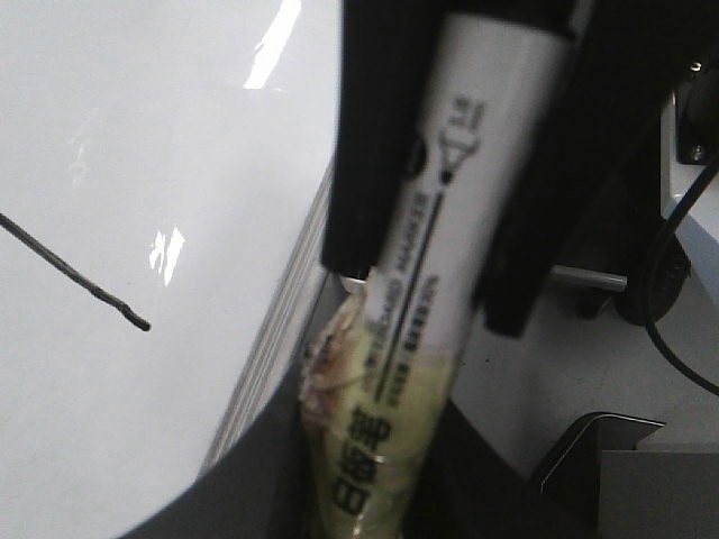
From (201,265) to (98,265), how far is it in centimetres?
3.9

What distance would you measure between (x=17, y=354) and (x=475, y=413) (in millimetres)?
1025

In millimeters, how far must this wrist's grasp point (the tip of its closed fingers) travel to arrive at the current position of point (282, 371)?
126

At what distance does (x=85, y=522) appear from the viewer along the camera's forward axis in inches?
7.60

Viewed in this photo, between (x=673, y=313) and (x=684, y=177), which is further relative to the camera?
(x=673, y=313)

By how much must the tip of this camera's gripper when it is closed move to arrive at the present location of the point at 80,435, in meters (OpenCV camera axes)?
(-0.098, 0.033, 0.081)

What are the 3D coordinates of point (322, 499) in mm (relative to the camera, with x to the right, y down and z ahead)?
(-5, 37, 81)

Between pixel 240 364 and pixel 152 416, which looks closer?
pixel 152 416

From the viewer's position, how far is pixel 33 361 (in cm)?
19.5

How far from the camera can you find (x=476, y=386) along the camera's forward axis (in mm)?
1136

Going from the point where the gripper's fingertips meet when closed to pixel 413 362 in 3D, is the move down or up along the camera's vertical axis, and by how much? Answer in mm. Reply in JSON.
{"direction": "up", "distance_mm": 17}

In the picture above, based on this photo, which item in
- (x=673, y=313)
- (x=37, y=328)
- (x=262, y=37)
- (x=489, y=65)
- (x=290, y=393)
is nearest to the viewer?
(x=489, y=65)

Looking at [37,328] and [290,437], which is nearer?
[290,437]

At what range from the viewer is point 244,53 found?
0.267 m

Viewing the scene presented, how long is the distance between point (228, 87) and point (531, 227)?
0.721ft

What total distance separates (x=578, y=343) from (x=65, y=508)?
111.0cm

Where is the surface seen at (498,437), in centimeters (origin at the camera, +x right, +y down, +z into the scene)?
(26.8, 36.9, 108.1)

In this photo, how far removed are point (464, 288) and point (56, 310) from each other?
0.591 ft

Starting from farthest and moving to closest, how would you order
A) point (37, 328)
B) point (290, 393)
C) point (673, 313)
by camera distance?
point (673, 313), point (37, 328), point (290, 393)

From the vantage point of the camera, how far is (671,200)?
362 mm

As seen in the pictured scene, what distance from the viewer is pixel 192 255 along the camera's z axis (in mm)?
233

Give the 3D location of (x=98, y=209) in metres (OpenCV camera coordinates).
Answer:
(-0.102, -0.015, 0.216)

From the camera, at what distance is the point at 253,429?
3.36 inches

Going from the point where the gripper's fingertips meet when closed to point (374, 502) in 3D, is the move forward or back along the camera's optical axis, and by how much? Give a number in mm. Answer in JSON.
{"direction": "back", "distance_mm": 38}

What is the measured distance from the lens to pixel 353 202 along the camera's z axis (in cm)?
7.5

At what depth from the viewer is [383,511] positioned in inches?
3.12
